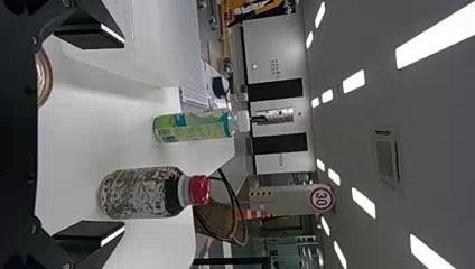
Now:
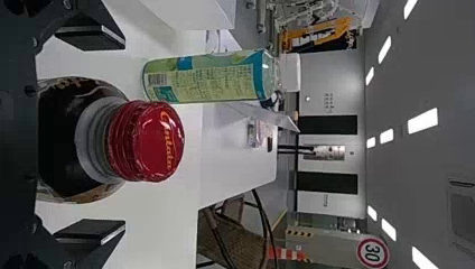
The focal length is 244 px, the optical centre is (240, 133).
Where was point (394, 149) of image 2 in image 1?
[334, 108]
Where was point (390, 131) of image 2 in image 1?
[329, 91]
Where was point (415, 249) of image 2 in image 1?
[353, 189]
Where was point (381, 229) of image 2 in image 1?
[328, 177]
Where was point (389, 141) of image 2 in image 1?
[329, 101]
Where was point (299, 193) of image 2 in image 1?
[257, 157]
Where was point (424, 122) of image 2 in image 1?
[354, 83]
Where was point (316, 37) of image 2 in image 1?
[257, 6]
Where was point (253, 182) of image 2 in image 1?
[218, 162]
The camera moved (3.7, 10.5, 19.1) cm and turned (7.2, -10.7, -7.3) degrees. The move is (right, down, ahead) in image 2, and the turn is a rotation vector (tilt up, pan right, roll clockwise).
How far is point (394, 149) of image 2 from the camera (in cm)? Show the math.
In image 1: (334, 108)
Lens distortion: small
Without the rotation = (334, 108) rotated by (-7.2, 10.7, 7.3) degrees = (391, 154)
Shift in y = 154 - 149 = 5 px, too small to triangulate
Depth by eye ~ 515.5 cm
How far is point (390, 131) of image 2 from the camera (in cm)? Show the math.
In image 1: (329, 91)
Lens distortion: small
Without the rotation = (329, 91) rotated by (-7.2, 10.7, 7.3) degrees = (387, 135)
Shift in y = 135 - 131 = 4 px, too small to triangulate
Depth by eye ~ 549.3 cm
